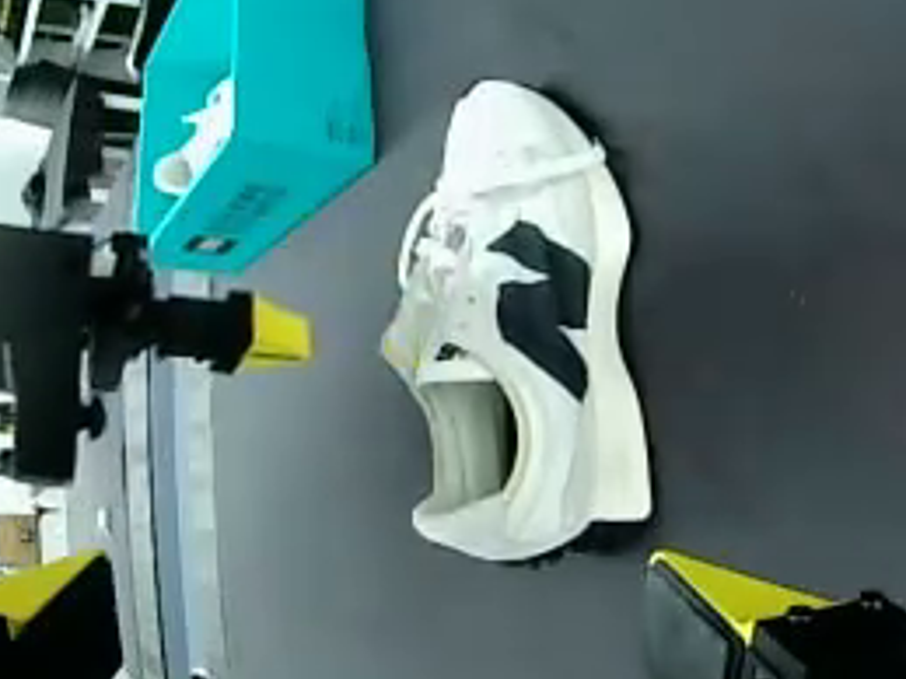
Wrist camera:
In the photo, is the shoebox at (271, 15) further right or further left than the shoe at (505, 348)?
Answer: left
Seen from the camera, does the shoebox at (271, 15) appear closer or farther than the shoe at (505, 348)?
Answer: farther
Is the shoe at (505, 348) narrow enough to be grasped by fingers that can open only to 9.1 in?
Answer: yes
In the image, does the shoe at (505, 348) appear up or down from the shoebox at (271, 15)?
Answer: down
